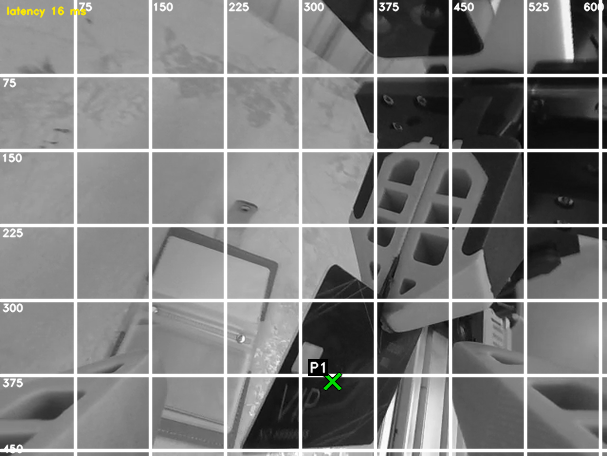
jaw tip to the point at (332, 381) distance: 0.03 m
